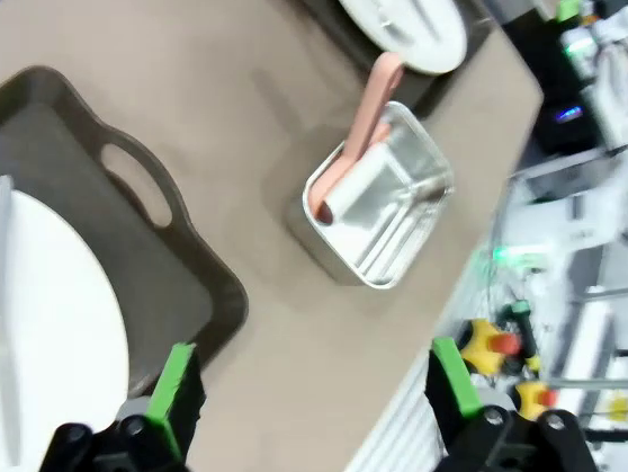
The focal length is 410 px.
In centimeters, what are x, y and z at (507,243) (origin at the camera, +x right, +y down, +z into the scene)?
(41.3, 1.6, 80.9)

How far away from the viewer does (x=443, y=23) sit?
0.575 m

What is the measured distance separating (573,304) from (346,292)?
0.916m

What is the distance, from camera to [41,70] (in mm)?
264

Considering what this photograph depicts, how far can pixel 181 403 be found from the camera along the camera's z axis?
113mm

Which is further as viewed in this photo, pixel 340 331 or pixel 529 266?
pixel 529 266

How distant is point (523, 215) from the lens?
31.49 inches

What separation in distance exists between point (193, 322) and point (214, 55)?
10.32 inches

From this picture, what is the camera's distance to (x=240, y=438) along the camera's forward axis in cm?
33.2

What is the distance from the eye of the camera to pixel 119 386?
26.7 cm

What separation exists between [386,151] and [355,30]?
0.570 feet

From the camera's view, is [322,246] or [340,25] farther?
[340,25]

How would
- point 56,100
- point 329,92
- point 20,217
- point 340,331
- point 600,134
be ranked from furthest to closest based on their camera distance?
point 600,134, point 329,92, point 340,331, point 56,100, point 20,217

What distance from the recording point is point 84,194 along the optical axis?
0.973ft

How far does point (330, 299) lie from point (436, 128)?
0.958ft

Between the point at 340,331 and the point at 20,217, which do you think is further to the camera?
the point at 340,331

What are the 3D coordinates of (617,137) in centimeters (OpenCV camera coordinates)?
(135.0, -43.6, 143.0)

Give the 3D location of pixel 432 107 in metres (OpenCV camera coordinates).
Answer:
(0.168, -0.181, 0.541)

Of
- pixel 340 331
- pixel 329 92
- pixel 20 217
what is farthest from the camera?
pixel 329 92

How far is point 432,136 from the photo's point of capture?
0.531 metres

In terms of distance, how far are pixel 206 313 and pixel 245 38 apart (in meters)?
0.288

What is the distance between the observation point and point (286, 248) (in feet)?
1.278

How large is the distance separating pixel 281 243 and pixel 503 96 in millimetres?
538
